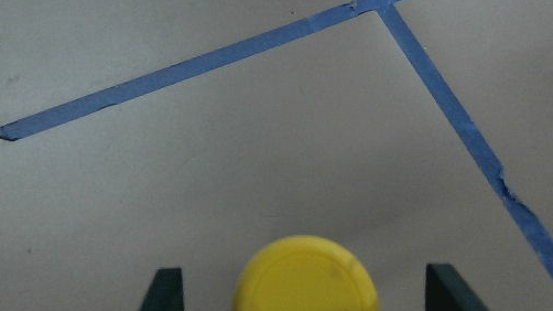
Tell me the gap between the fingertips and the yellow cap. Use inches. Answer: Roughly 1.1 inches
